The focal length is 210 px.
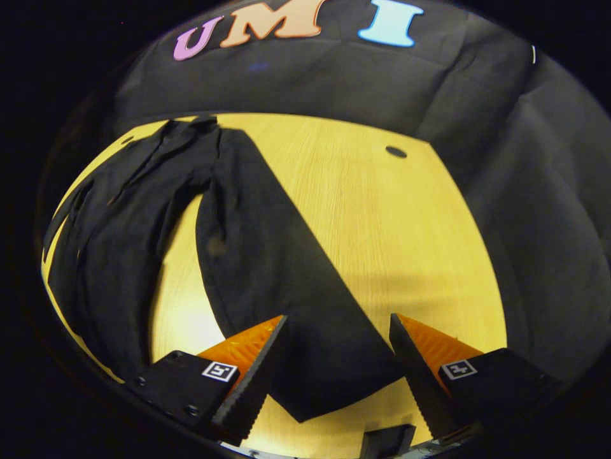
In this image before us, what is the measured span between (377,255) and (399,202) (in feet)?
0.406

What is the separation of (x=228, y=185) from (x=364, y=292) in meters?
0.244

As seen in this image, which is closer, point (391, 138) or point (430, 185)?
point (430, 185)

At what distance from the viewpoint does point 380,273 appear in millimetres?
224

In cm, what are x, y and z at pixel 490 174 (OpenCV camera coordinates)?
(71.8, -28.1, 57.4)

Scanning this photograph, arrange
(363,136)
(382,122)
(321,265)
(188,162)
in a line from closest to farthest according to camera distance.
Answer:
(321,265) < (188,162) < (363,136) < (382,122)

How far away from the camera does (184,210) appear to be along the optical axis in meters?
0.275

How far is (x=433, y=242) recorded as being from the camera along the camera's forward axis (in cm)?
26.0

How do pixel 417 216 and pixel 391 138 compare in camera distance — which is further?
pixel 391 138

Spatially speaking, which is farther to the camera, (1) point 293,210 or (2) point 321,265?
(1) point 293,210

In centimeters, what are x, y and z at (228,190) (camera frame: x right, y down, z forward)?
(-10.9, -6.3, 28.1)

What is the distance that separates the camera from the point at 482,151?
533mm

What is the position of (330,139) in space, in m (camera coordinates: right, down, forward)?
(0.047, -0.227, 0.427)

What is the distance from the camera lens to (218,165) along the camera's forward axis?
0.324m

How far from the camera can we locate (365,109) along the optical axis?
550 mm

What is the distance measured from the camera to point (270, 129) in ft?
1.470

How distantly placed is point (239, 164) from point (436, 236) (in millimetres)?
341

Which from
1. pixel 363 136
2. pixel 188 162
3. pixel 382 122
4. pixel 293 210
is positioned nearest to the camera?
pixel 293 210

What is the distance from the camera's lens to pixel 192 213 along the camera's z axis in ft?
0.890

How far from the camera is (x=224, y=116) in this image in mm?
525

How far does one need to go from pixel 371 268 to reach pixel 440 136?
64.8 centimetres

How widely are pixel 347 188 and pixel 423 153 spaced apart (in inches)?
12.52

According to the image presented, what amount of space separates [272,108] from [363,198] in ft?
1.895
